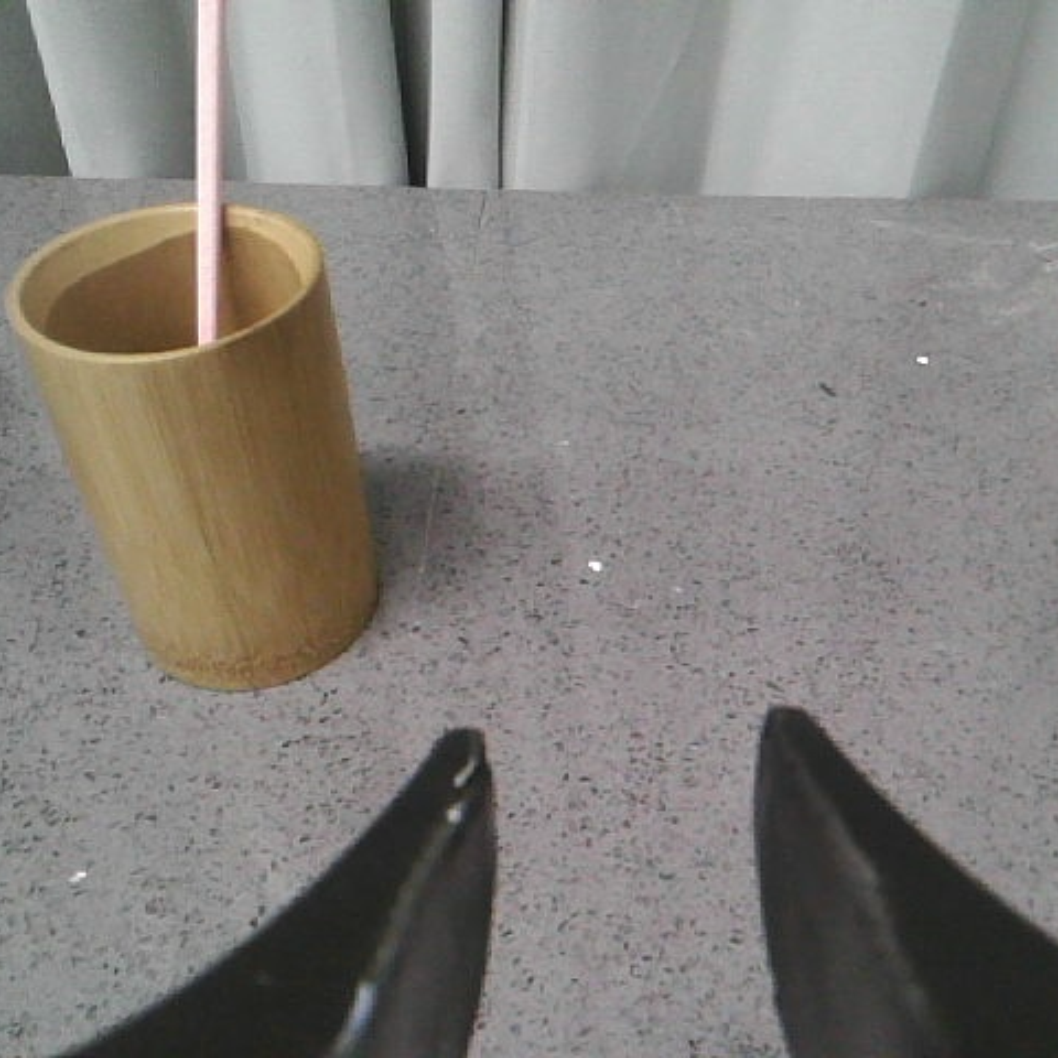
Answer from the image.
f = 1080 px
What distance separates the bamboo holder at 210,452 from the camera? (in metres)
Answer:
Roughly 0.28 m from the viewpoint.
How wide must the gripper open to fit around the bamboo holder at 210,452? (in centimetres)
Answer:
roughly 7 cm
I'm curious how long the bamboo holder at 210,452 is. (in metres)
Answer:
My estimate is 0.15 m.
